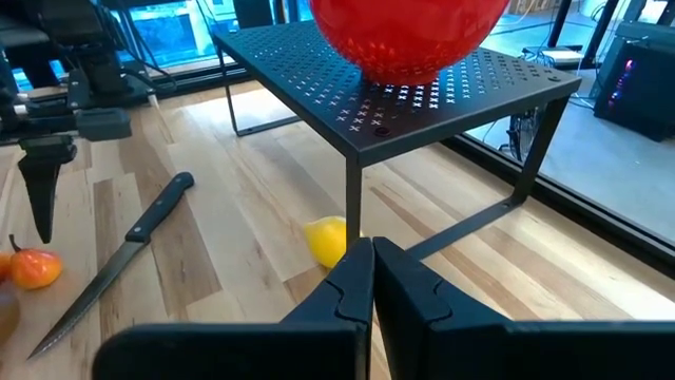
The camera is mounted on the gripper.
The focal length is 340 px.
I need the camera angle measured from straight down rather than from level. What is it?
53°
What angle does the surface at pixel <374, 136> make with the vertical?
89°
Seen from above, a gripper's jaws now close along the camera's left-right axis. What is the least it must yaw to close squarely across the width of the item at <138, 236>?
12°
